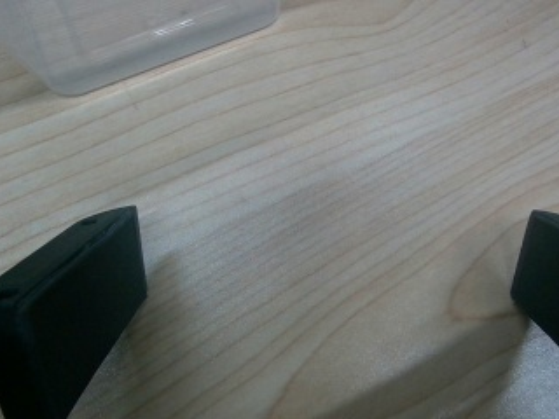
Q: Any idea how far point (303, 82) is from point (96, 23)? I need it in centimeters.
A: Best guess: 8.1 cm.
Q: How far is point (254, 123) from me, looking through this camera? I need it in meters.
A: I'd say 0.120 m.
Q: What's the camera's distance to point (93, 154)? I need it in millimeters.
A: Maybe 116 mm.
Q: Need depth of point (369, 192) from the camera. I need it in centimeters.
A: Its depth is about 10.9 cm.
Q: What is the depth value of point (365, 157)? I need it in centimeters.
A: Around 11.4 cm.
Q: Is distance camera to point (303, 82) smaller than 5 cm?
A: Nope
